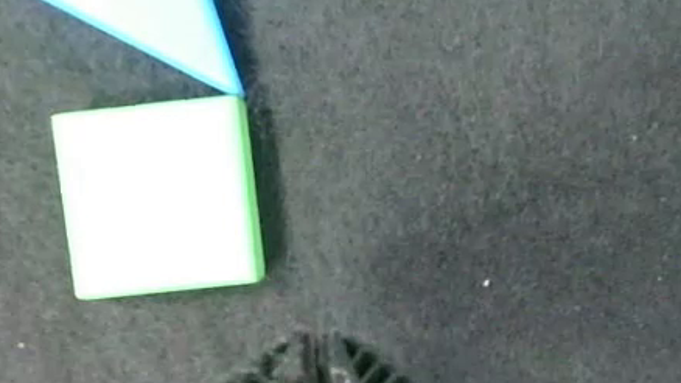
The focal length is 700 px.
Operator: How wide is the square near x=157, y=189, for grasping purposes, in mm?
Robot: 36mm
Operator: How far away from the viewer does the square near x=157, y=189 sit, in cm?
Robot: 13.2cm
